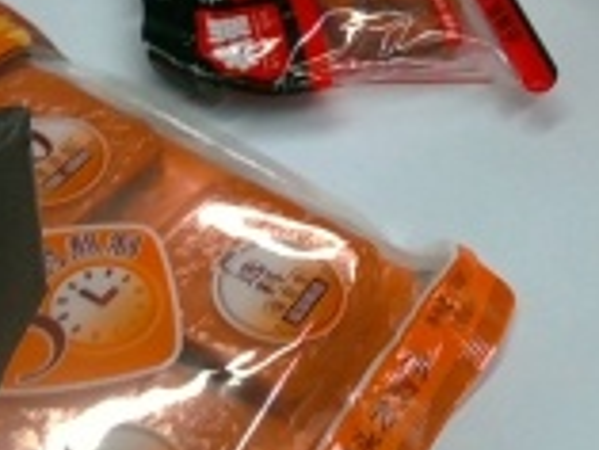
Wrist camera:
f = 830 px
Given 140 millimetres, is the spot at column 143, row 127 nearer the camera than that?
No
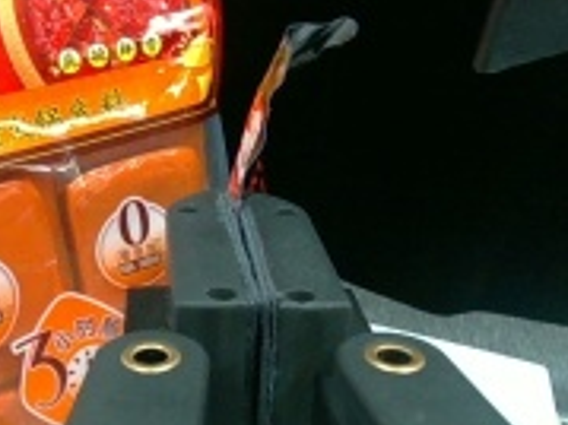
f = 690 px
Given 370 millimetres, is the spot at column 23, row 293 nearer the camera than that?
Yes
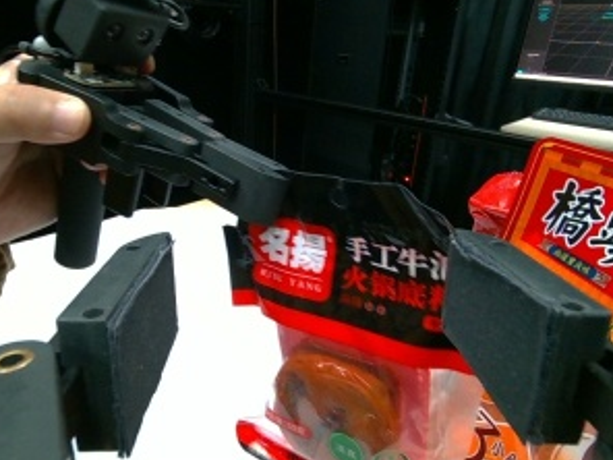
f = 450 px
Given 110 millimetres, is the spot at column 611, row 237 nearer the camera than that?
No
